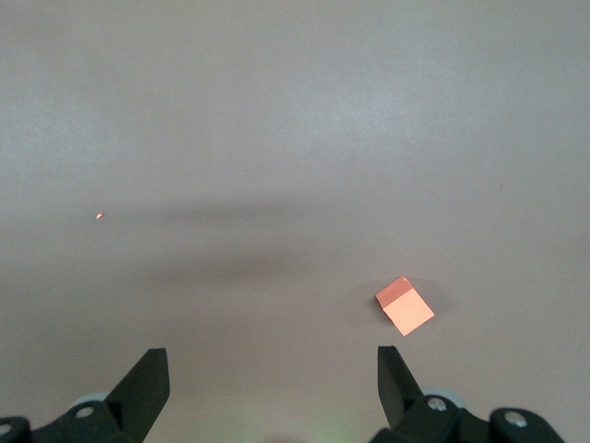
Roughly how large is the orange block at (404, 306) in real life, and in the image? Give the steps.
True size ≈ 8.0 cm
Edge pixels: (388, 286), (419, 325)
Apparent size = √((419 - 388)² + (325 - 286)²) = 50 px
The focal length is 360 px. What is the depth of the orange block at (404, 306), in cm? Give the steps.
Depth = focal length × true size / apparent size = 360 × 8.0 / 50 = 57.6 cm
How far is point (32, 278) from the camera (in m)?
0.64
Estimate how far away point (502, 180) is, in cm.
58.2
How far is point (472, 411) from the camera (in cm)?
66.9
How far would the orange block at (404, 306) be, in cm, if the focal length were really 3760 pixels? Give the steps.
Depth = focal length × true size / apparent size = 3760 × 8.0 / 50 = 601.6 cm
